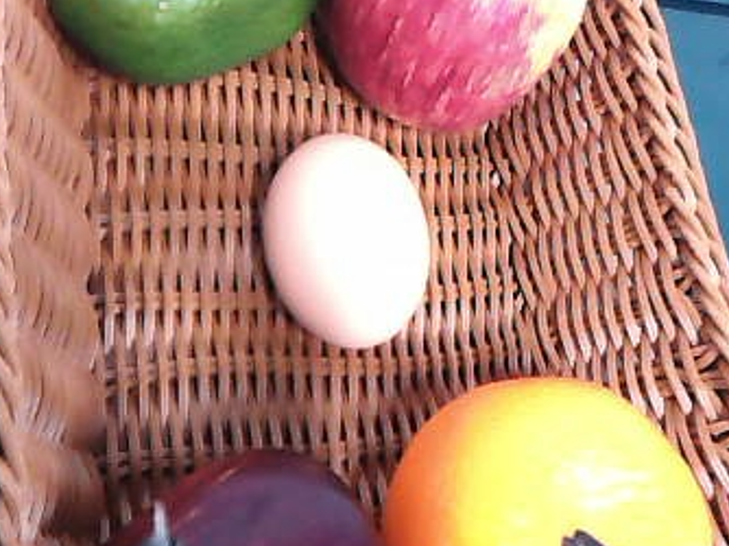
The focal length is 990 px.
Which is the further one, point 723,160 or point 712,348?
point 723,160

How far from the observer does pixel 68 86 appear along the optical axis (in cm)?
27.1

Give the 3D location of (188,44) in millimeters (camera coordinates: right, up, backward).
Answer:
(-45, 59, -261)

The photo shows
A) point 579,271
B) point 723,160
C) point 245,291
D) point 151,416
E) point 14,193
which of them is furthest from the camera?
point 723,160

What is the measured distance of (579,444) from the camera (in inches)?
8.84

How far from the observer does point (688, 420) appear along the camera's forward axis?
0.877ft

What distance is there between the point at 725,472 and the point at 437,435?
0.266 feet

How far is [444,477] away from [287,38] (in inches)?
5.38

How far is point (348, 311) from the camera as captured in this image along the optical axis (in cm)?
25.4

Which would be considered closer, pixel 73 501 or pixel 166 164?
pixel 73 501

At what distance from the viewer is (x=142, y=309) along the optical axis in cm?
26.3

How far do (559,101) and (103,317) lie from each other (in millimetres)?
155

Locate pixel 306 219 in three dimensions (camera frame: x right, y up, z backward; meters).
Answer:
(-0.015, 0.014, -0.257)

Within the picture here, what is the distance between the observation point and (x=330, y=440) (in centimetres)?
26.7

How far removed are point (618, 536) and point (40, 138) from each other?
0.529 ft

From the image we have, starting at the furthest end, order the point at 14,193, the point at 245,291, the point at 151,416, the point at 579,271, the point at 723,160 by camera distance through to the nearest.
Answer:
the point at 723,160
the point at 579,271
the point at 245,291
the point at 151,416
the point at 14,193

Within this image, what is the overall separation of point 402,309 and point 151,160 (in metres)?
0.085

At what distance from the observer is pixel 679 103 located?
0.291 m

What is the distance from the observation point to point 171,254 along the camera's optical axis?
0.272 m

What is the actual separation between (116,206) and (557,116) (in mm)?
138

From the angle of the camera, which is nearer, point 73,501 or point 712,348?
point 73,501

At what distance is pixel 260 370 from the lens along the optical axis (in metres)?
0.268

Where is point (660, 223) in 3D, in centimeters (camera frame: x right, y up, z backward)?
(8.4, 1.4, -28.1)
